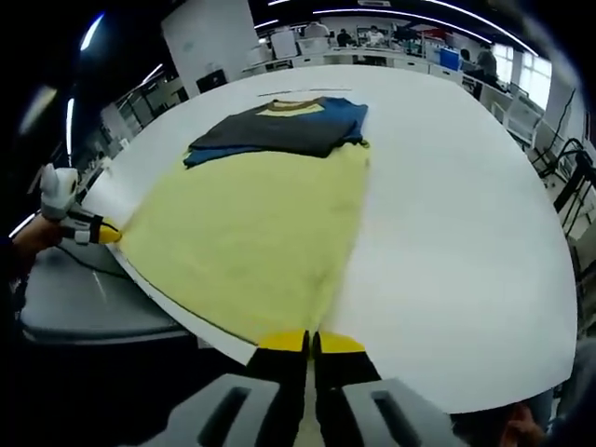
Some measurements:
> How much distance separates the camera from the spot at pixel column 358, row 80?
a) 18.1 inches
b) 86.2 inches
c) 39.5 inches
a) 18.1 inches
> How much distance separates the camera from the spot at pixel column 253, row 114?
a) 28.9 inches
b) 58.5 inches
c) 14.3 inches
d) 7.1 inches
c) 14.3 inches
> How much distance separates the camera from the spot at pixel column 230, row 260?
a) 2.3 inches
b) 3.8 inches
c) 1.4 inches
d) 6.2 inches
d) 6.2 inches
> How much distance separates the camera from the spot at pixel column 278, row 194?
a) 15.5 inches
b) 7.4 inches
b) 7.4 inches
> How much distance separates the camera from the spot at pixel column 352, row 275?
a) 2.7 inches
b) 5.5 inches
b) 5.5 inches
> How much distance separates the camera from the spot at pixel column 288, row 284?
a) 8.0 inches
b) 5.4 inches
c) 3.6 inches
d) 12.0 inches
b) 5.4 inches
